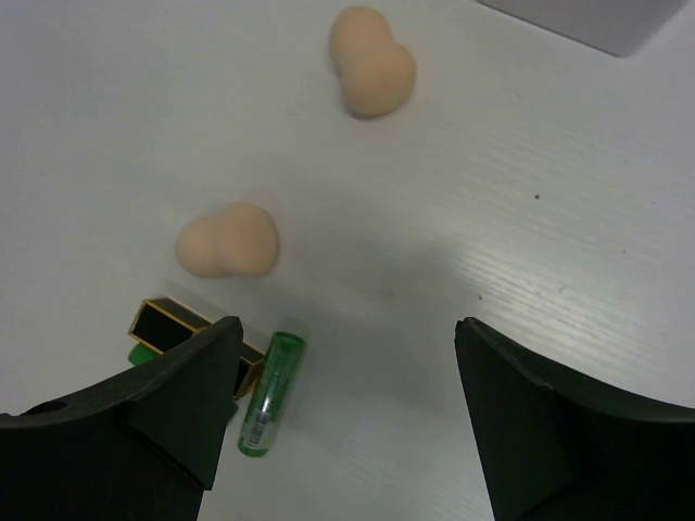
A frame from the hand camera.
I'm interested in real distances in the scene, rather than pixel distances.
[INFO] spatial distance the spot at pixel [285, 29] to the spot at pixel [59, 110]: 6.1 in.
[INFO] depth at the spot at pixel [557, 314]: 8.6 in.
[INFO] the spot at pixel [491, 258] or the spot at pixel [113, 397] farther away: The spot at pixel [491, 258].
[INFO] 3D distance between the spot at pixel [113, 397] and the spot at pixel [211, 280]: 6.9 in.
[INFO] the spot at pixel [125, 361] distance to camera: 10.2 in.
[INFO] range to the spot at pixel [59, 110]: 10.7 in.
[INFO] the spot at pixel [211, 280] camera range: 9.9 in.
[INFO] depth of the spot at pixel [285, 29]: 9.7 in.
